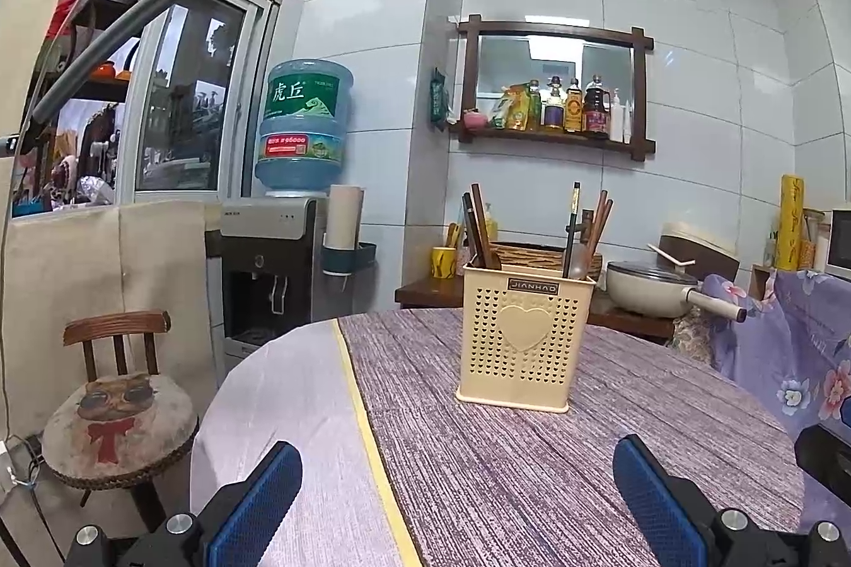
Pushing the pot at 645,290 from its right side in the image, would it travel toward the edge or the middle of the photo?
The middle.
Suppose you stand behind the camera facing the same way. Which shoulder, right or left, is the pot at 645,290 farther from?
Left.
